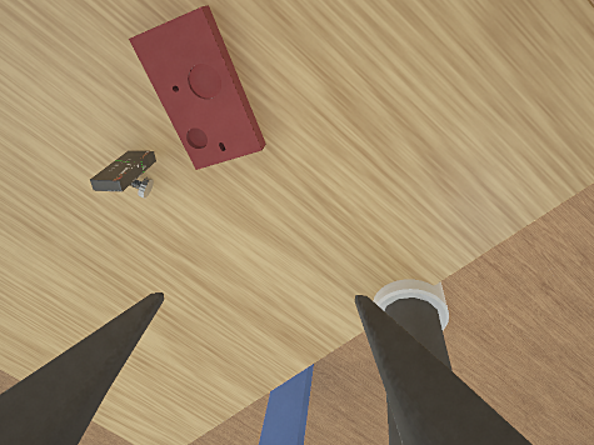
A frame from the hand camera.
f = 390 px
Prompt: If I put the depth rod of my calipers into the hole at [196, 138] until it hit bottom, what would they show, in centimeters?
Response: 0.7

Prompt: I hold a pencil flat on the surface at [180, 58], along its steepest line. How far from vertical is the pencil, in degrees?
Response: 90

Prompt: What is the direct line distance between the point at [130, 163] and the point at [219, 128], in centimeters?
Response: 10.4

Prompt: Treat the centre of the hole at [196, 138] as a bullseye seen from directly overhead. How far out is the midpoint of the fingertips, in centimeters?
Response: 12.4

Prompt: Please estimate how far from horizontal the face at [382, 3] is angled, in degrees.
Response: 0

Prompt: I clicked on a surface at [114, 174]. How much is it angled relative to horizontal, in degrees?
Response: 89

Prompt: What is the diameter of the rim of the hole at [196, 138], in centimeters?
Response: 2.3

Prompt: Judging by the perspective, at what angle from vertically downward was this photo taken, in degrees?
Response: 34

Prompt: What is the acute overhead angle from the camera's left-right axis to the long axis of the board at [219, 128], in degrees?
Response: 70

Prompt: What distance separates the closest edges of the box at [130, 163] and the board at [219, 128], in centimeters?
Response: 4.7

